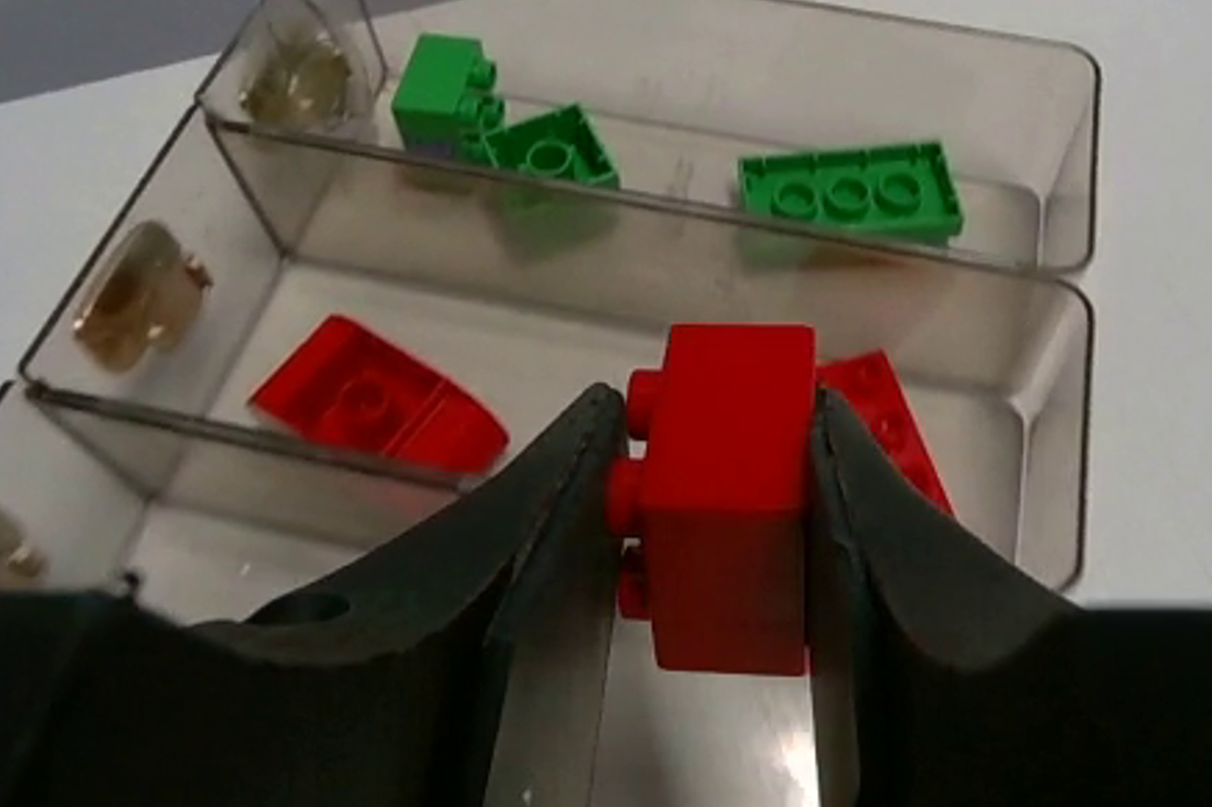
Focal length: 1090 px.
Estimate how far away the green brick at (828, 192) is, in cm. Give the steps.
True size ≈ 6.5 cm
Opposite edges: (741, 192), (955, 192)
Size in pixels = 955 − 741 = 214 px
Depth = focal length × true size ÷ size in pixels = 1090 × 6.5 ÷ 214 = 33.1 cm
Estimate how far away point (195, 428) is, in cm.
22.9
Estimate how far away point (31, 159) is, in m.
0.343
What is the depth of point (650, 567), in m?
0.124
